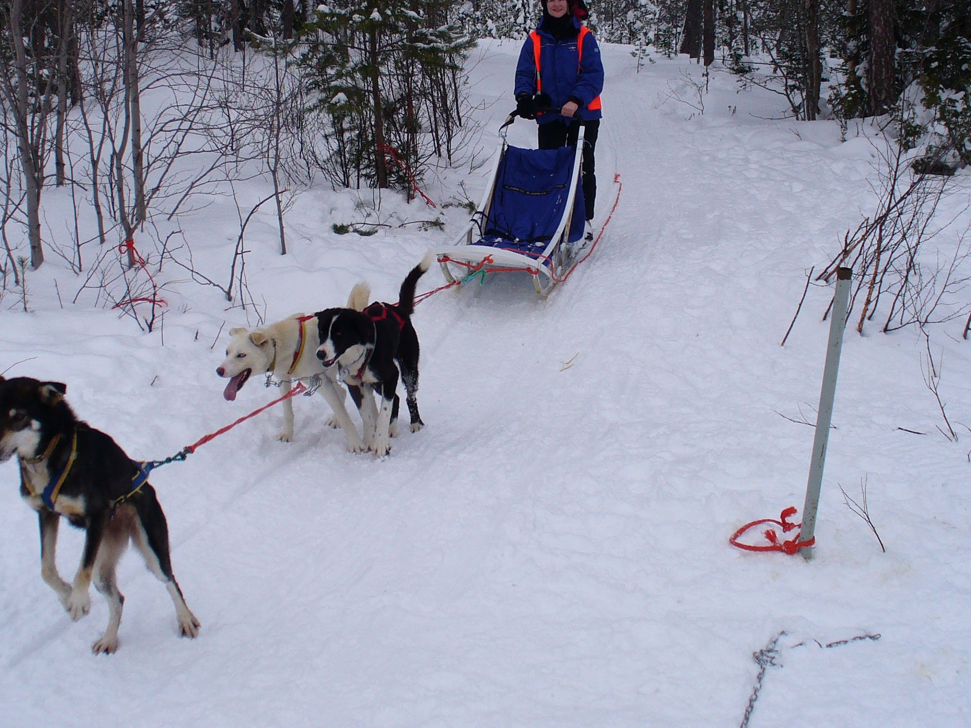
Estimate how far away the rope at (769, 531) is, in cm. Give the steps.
Edges: (728, 540), (797, 513)
Physical size ≈ 23.7 cm
Apparent size = sqrt((797 - 728)^2 + (540 - 513)^2) = 74 px
Focal length ≈ 1500 px
Distance = focal length * physical size / apparent size = 1500 * 23.7 / 74 = 480.4 cm
